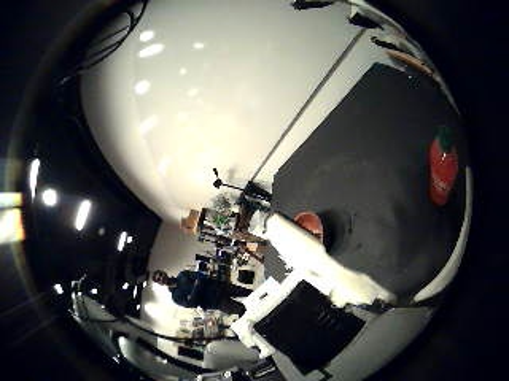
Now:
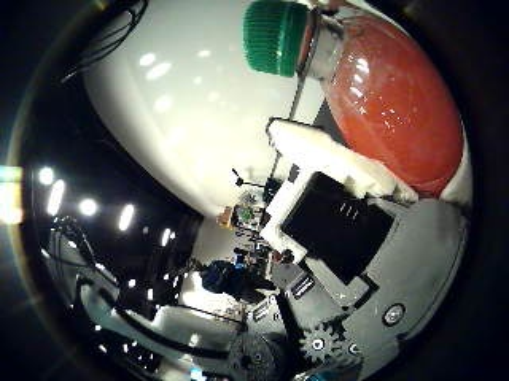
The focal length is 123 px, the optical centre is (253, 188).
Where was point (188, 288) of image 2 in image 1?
[149, 299]
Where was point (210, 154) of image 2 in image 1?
[190, 149]
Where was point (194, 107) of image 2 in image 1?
[190, 91]
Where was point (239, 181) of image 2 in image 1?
[217, 182]
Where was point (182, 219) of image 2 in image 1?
[138, 222]
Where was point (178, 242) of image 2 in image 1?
[135, 247]
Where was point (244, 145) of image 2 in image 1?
[233, 144]
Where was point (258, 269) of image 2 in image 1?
[222, 275]
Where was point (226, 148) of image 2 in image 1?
[211, 144]
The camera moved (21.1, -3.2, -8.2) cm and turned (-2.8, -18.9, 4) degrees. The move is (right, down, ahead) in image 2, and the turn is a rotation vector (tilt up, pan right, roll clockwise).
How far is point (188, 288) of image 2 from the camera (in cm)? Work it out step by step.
Same point in image 1: (149, 299)
Lens distortion: too large to triangulate
Depth ≈ 402.1 cm
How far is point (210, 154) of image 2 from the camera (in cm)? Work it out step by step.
Same point in image 1: (190, 149)
Lens distortion: too large to triangulate
Depth ≈ 129.5 cm
